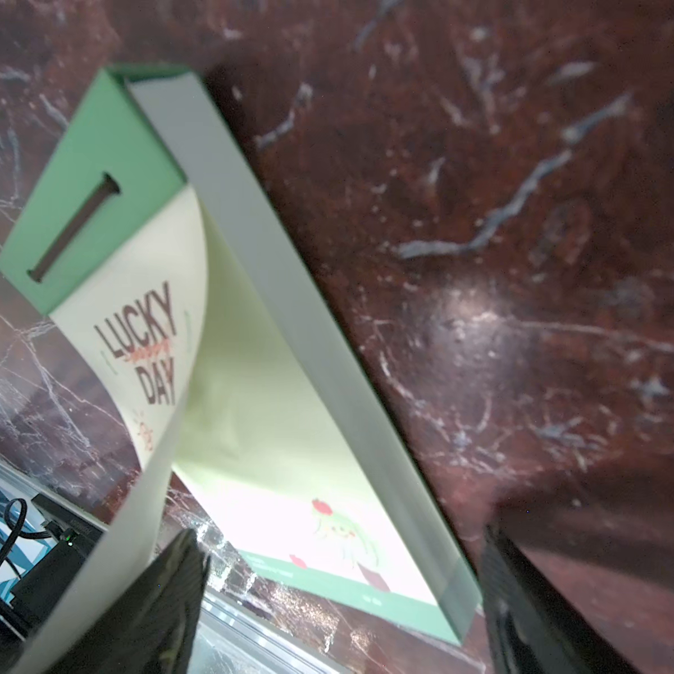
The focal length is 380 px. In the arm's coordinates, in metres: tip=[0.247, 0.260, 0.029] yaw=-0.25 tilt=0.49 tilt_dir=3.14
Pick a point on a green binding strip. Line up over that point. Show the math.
Green binding strip: at (112, 144)
Where the gripper would land: (350, 526)
Error right in the picture ≈ -0.043 m
Error up in the picture ≈ 0.084 m
Picture right, in the arm's axes = (cos(yaw), sin(yaw)) = (cos(-0.25), sin(-0.25)) = (0.969, -0.247)
Picture up, in the arm's axes = (-sin(yaw), cos(yaw)) = (0.247, 0.969)
Move = error right × picture right + error up × picture up = -0.043 × (0.969, -0.247) + 0.084 × (0.247, 0.969) = (-0.021, 0.092) m
New position = tip + move = (0.247, 0.260) + (-0.021, 0.092) = (0.226, 0.352) m
Length of the move = √((-0.021)² + 0.092²) = 0.094 m
Lined up to begin with (within 0.02 m)? 0.094 ≥ 0.02, so no
